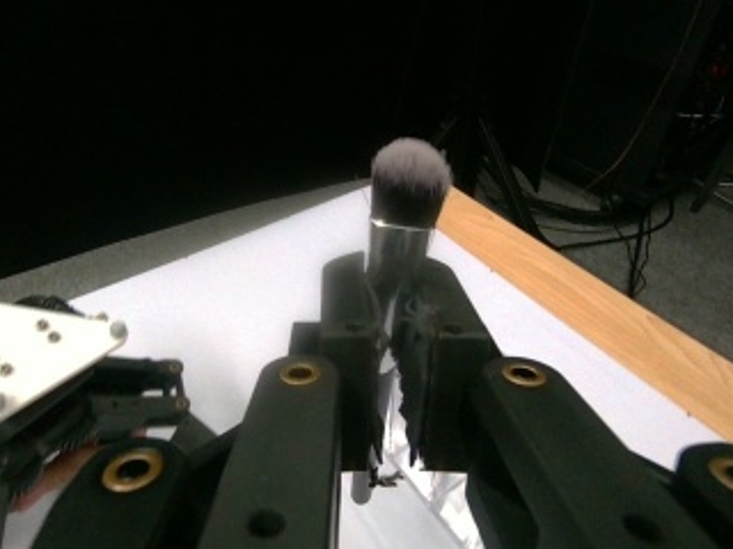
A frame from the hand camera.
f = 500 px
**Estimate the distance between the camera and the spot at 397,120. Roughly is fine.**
Looks like 1.5 meters.

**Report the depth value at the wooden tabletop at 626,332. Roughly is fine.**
I'd estimate 0.5 meters.

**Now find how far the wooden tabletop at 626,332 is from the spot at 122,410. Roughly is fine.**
The distance is about 0.4 meters.

